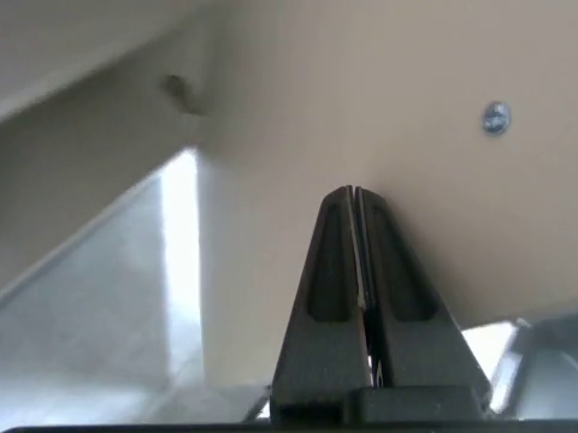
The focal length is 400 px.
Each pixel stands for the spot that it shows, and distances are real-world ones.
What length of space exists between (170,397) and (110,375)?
94 millimetres

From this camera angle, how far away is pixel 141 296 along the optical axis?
0.662 m

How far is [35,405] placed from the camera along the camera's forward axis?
0.563 metres

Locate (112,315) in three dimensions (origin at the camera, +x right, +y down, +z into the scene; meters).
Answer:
(-0.275, 0.156, 0.637)

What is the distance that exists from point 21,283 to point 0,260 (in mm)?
114

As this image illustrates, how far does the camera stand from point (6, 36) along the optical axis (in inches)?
13.07

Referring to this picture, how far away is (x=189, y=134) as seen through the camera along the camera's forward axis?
617 mm

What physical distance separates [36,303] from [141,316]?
5.75 inches

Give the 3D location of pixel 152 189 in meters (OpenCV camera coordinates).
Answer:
(-0.246, -0.049, 0.737)

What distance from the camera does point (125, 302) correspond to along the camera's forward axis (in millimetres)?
651

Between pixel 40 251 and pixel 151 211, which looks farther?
pixel 151 211

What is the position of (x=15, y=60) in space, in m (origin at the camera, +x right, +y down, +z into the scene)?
(-0.215, -0.123, 0.329)

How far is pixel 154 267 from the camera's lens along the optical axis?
0.686 m

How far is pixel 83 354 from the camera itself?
0.605m

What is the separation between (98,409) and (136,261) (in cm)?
22.6

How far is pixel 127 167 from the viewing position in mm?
594

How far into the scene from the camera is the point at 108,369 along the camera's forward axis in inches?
23.88

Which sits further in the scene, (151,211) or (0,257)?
(151,211)

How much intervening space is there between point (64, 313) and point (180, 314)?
166 millimetres

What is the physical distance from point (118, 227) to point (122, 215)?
2.3 centimetres
